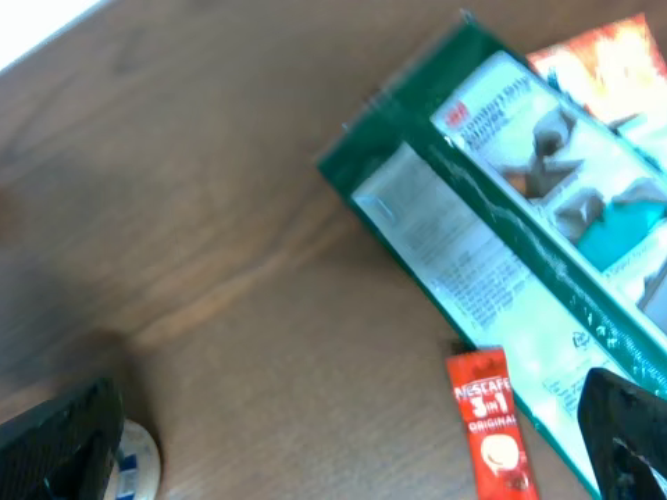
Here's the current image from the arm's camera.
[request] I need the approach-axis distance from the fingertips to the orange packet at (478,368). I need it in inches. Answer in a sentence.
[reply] The axial distance from the jaws to the orange packet at (478,368) is 4.8 in.
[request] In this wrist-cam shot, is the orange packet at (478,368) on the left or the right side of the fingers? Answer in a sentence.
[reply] For alignment with the orange packet at (478,368), the direction of travel is right.
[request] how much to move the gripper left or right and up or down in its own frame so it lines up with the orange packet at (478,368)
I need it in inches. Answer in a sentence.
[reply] In the gripper's own frame, pointing the fingers straight at the orange packet at (478,368) calls for a shift of 2.9 in to the right and 3.5 in down.
